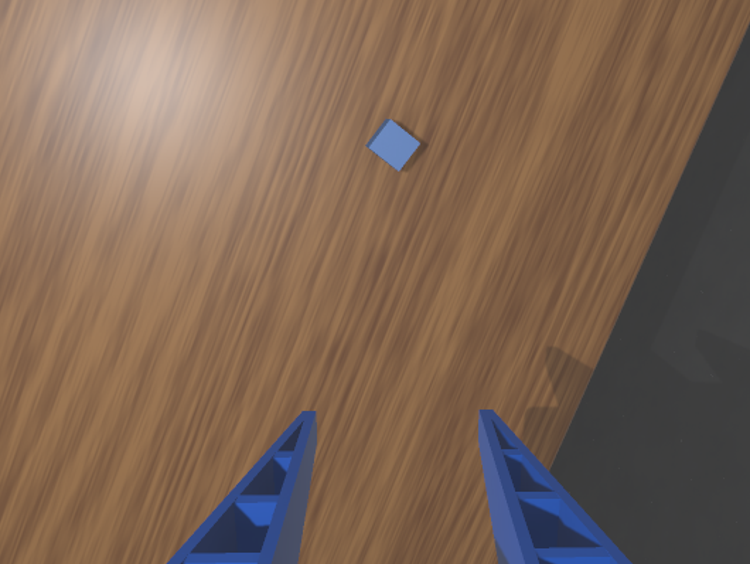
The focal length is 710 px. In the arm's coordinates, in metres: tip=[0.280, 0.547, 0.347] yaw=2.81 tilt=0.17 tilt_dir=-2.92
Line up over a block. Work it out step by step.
Block: pixel (392, 143)
Where the gripper would land: (329, 222)
Gap right in the image ≈ 0.032 m
Gap up in the image ≈ 0.044 m
Image right, in the arm's axes = (cos(yaw), sin(yaw)) = (cos(2.81), sin(2.81)) = (-0.946, 0.326)
Image up, in the arm's axes = (-sin(yaw), cos(yaw)) = (-0.326, -0.946)
Move = gap right × image right + gap up × image up = 0.032 × (-0.946, 0.326) + 0.044 × (-0.326, -0.946) = (-0.045, -0.031) m
Target = tip + move = (0.280, 0.547) + (-0.045, -0.031) = (0.235, 0.516) m
Length of the move = √((-0.045)² + (-0.031)²) = 0.055 m
Lined up before moving (within 0.02 m)? 0.055 ≥ 0.02, so no
